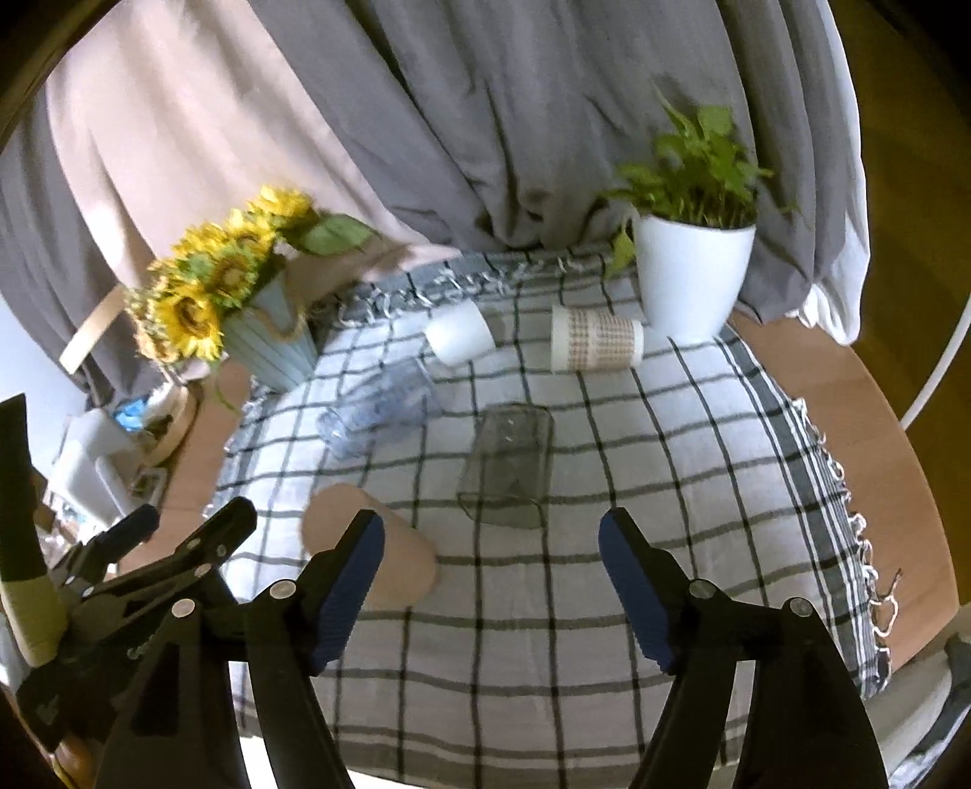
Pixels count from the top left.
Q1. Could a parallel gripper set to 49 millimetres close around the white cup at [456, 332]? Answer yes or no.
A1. No.

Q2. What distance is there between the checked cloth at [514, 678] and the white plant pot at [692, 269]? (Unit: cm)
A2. 39.5 centimetres.

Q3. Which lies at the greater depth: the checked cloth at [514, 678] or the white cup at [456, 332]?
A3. The white cup.

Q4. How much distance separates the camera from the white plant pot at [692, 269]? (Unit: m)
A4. 0.313 metres.

